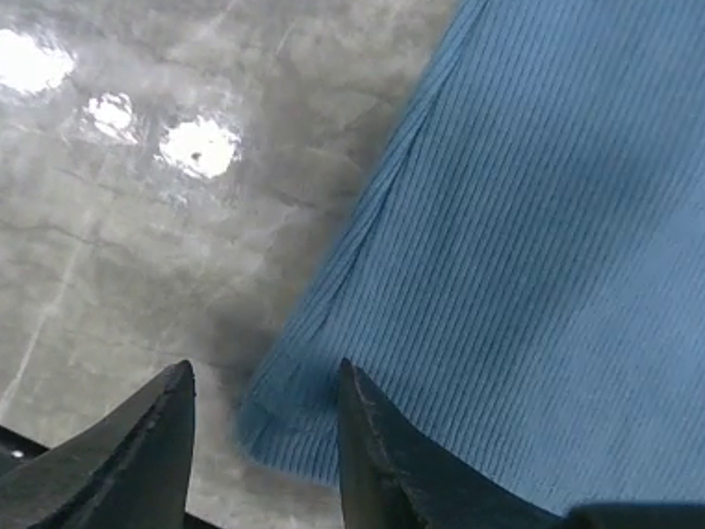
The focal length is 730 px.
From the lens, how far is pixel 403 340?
0.16 metres

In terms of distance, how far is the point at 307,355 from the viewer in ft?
0.52

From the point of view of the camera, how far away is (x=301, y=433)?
166 millimetres

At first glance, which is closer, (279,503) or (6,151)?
(6,151)

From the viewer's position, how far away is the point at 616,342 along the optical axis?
15.8cm

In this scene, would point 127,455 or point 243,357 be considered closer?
point 127,455

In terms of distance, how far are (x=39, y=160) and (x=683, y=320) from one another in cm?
13.9

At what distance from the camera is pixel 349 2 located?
14.0 cm

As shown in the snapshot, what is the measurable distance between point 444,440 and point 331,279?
4.5 cm

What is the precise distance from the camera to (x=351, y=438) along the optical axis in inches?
4.64

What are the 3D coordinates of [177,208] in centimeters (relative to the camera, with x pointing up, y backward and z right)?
(1.2, -15.2, -3.7)

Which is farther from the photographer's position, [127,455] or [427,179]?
[427,179]

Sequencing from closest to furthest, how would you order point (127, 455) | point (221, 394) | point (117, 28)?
1. point (127, 455)
2. point (117, 28)
3. point (221, 394)

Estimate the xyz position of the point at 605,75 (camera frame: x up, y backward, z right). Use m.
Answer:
(0.035, -0.142, 0.047)

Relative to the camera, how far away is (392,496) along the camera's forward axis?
0.08 metres

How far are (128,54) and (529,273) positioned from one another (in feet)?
0.30

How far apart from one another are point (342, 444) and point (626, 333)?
64 millimetres

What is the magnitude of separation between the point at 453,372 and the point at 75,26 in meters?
0.10

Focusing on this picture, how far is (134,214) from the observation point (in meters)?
0.15

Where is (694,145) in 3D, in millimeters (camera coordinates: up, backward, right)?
(23, -146, 65)

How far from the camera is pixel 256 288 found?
156 millimetres

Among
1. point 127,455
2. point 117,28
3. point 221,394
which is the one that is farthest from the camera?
point 221,394

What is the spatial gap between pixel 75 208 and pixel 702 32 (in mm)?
127
